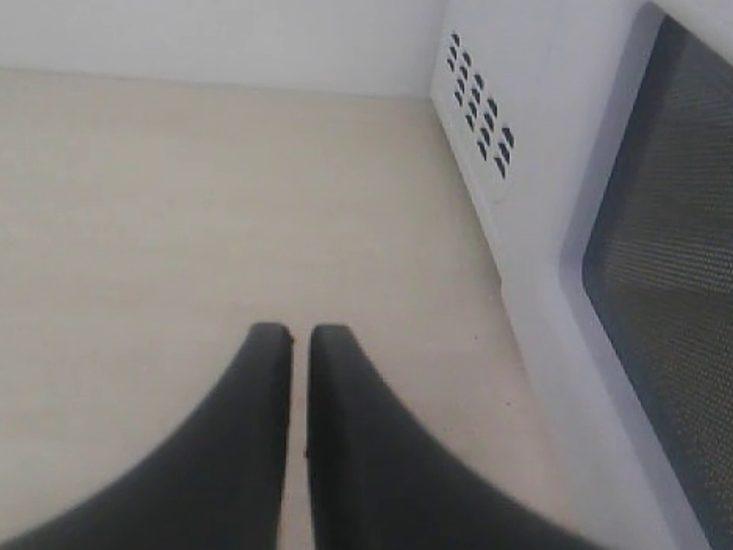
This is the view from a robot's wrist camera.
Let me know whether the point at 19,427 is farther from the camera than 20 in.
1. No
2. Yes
1
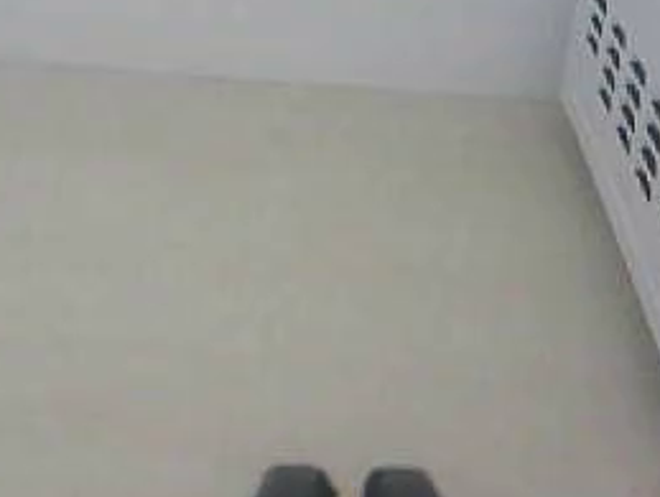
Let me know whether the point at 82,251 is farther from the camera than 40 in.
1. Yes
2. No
2
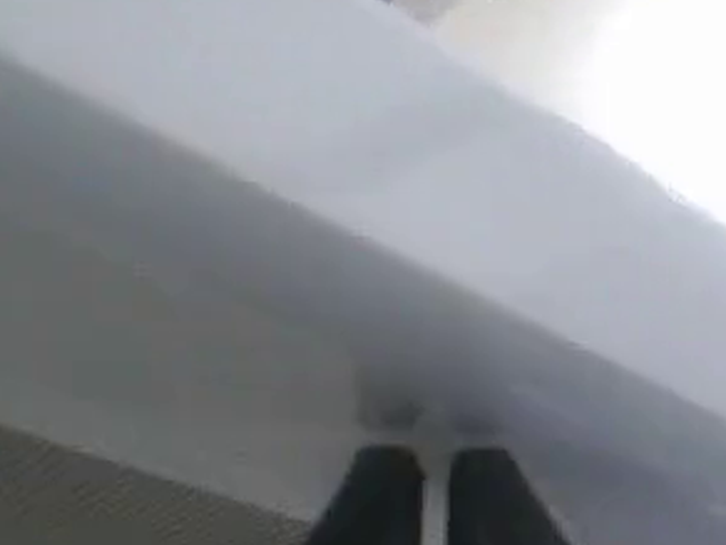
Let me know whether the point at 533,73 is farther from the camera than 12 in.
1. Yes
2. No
1
